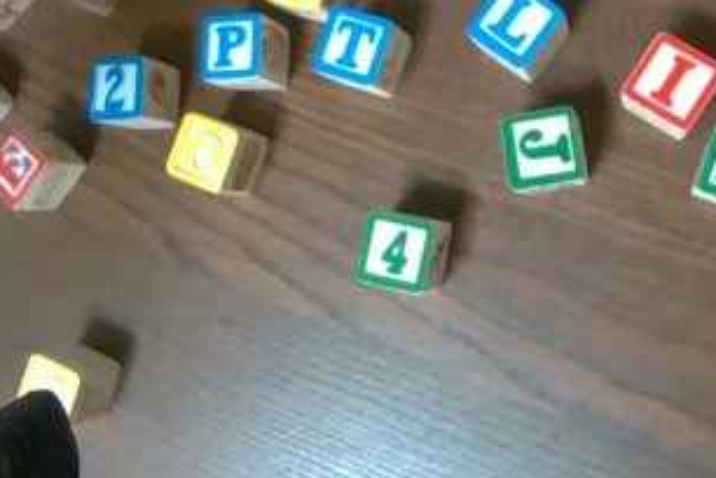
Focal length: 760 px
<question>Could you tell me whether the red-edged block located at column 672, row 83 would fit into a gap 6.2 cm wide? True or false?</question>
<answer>true</answer>
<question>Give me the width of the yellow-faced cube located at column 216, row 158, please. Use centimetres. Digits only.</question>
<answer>3.9</answer>
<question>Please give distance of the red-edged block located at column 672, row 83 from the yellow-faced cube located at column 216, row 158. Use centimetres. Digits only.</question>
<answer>19.8</answer>
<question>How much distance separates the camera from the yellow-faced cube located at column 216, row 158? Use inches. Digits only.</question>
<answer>13.4</answer>
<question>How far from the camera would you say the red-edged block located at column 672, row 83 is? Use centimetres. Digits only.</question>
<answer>29.2</answer>
